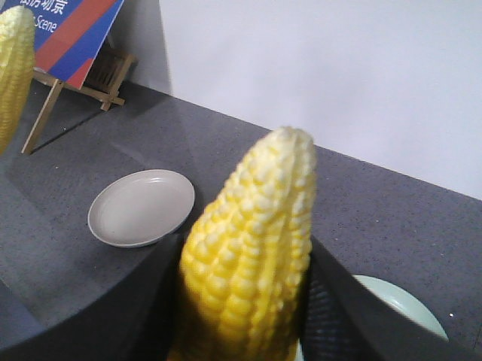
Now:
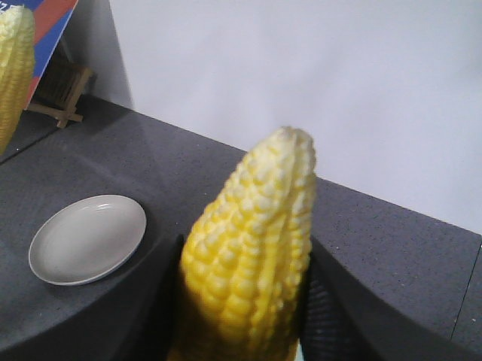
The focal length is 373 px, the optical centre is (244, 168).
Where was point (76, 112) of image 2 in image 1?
[118, 96]
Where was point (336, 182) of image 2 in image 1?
[373, 162]
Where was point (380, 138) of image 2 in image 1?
[421, 118]
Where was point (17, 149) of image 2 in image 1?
[64, 128]
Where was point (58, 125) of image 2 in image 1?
[102, 108]
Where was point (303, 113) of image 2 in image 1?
[344, 95]
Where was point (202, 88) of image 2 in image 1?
[243, 73]
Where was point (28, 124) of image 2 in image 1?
[73, 106]
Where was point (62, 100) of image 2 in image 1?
[105, 84]
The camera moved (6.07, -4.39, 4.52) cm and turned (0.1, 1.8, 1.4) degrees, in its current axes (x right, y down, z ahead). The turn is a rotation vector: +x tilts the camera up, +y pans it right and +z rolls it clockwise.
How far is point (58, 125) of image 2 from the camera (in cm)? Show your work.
In image 1: (102, 108)
Lens distortion: small
With the camera's turn undone = (102, 108) rotated by (-0.1, -1.8, -1.4) degrees = (87, 112)
Parallax in x = 87 - 58 = 29 px
Pixels from centre = 87 - 244 = -157 px
Depth = (focal length × move right - pixels from centre × move ahead) / parallax = (373 × 6.07 - (-157) × 4.52) / 29 = (2264.11 - (-709.64)) / 29 = 2973.75 / 29 = 102.5 cm
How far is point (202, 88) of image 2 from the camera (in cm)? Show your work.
In image 1: (243, 73)
Lens distortion: small
With the camera's turn undone = (243, 73) rotated by (-0.1, -1.8, -1.4) degrees = (229, 74)
Parallax in x = 229 - 202 = 27 px
Pixels from centre = 229 - 244 = -15 px
Depth = (focal length × move right - pixels from centre × move ahead) / parallax = (373 × 6.07 - (-15) × 4.52) / 27 = (2264.11 - (-67.8)) / 27 = 2331.91 / 27 = 86.4 cm
